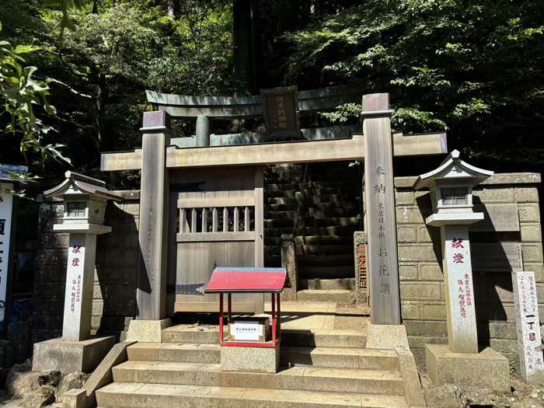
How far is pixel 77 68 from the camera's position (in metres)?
13.8

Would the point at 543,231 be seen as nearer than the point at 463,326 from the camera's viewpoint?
No

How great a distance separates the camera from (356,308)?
8.30 meters

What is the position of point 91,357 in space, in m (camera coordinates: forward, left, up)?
(6.07, 2.92, -2.47)

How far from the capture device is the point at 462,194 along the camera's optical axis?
5719 millimetres

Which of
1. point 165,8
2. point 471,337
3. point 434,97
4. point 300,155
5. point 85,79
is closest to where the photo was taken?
point 471,337

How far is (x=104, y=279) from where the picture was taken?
709cm

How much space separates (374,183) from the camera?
635 centimetres

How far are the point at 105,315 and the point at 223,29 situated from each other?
1388cm

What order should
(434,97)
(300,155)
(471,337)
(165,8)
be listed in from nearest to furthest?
(471,337)
(300,155)
(434,97)
(165,8)

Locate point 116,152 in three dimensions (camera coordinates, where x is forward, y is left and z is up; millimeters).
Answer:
(7250, 2990, 989)

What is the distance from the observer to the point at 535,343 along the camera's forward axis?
551 cm

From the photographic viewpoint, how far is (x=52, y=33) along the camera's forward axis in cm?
1210

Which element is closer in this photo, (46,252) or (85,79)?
(46,252)

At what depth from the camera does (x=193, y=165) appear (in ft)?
22.9

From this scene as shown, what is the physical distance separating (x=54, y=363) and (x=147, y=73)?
10.0 m

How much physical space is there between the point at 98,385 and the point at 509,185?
7175mm

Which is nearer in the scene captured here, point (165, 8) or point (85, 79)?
point (85, 79)

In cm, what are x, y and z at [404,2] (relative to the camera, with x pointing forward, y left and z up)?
(897, -316, 480)

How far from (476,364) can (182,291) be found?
488 centimetres

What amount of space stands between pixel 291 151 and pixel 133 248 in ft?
11.4

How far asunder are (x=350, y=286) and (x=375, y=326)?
3902mm

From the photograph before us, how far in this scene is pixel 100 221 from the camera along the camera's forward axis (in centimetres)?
679
